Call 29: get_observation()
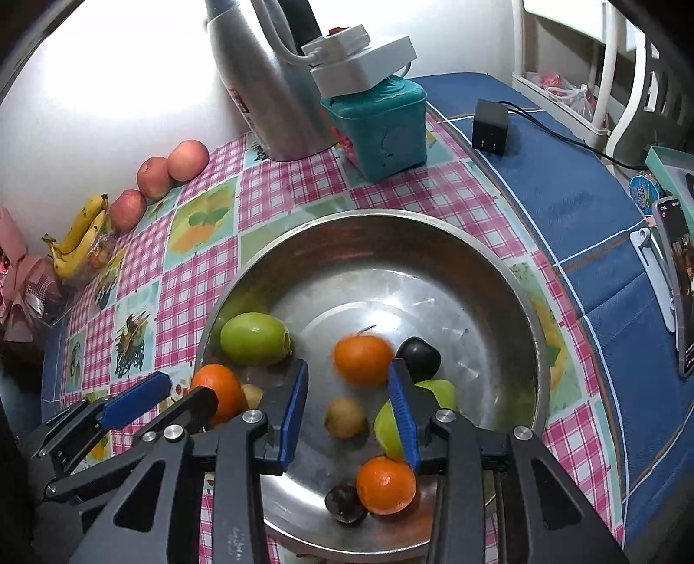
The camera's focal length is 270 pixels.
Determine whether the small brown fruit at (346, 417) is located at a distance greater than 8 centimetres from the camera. Yes.
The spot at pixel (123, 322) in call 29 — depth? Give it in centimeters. Around 27.2 centimetres.
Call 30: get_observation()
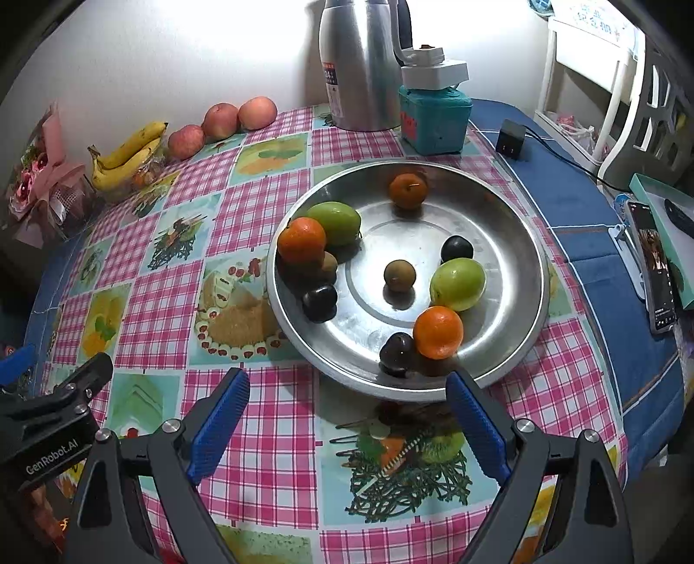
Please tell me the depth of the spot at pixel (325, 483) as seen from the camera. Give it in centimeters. Around 14.3 centimetres.
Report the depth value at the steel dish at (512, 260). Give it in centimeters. Around 20.6 centimetres.
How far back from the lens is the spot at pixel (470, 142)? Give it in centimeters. Around 32.0 centimetres.
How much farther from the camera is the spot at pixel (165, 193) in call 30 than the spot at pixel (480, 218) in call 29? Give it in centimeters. 15.5 centimetres.
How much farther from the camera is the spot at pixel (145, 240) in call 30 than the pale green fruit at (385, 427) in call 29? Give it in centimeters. 18.1 centimetres.
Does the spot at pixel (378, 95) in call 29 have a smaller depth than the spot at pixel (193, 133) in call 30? Yes.
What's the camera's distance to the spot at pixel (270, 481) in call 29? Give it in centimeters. Around 15.1 centimetres.
